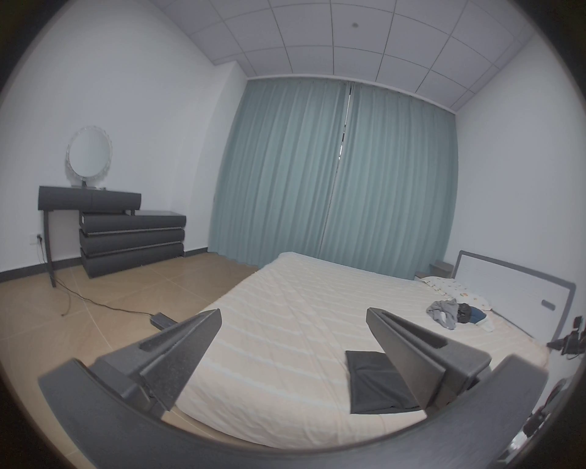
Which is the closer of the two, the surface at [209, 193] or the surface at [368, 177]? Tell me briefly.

That would be the surface at [368, 177].

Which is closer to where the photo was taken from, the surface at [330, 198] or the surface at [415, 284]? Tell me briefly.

That would be the surface at [415, 284].

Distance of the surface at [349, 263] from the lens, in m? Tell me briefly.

About 1.86 m.

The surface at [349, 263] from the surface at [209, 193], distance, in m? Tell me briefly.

Best guess: 2.09 m.

